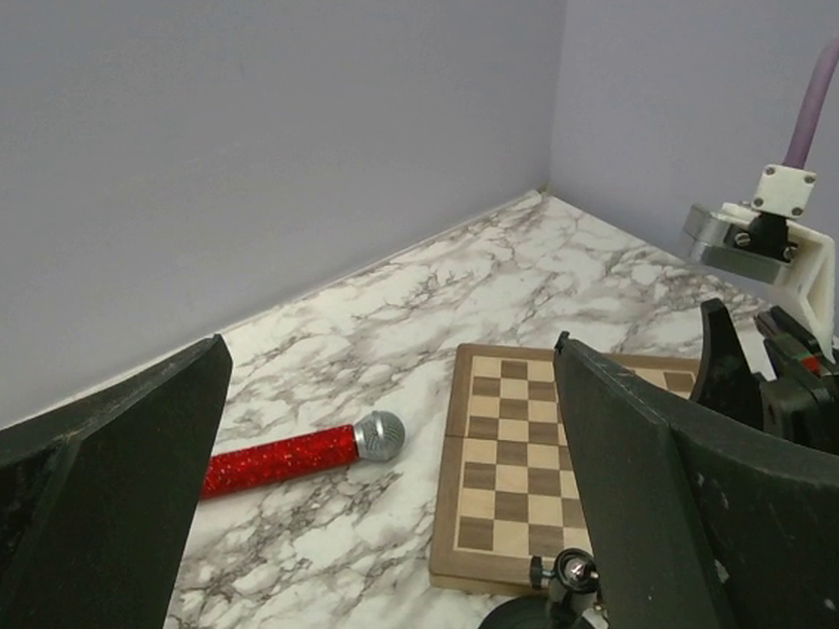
| lens-to-chessboard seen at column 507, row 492 distance (cm) | 54.5 |
| the chessboard sideways distance from gripper (cm) | right 9.4 |
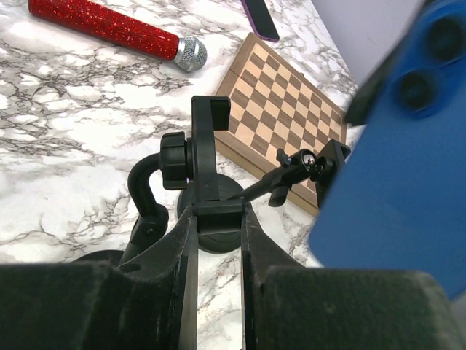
| lens-to-chessboard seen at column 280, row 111 distance (cm) | 52.1 |
| the chessboard sideways distance from gripper (cm) | right 9.0 |
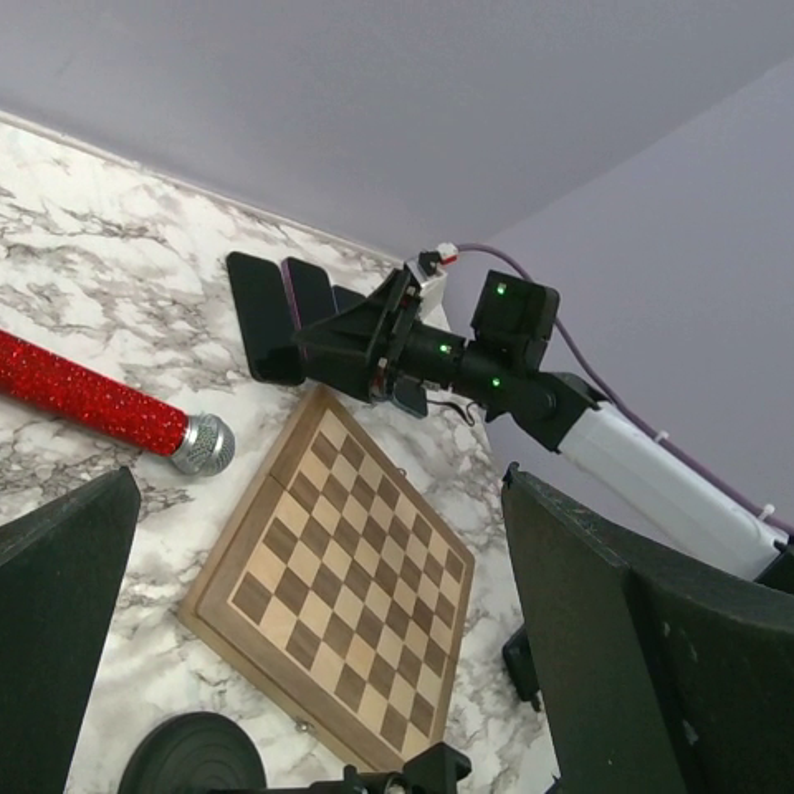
| lens-to-black round-based stand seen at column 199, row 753 distance (cm) | 42.7 |
| the black round-based stand sideways distance from gripper (cm) | left 9.1 |
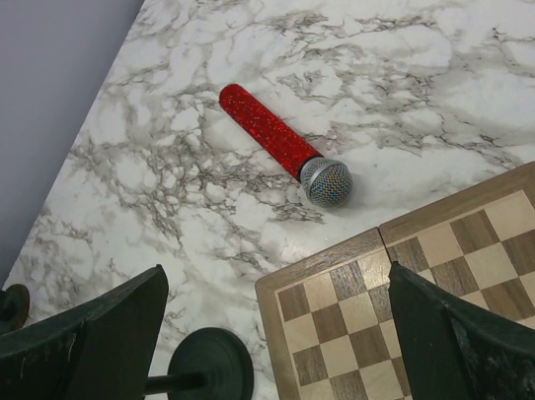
| lens-to-chessboard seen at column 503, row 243 distance (cm) | 30.9 |
| the red microphone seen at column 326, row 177 sideways distance from gripper (cm) | right 4.0 |
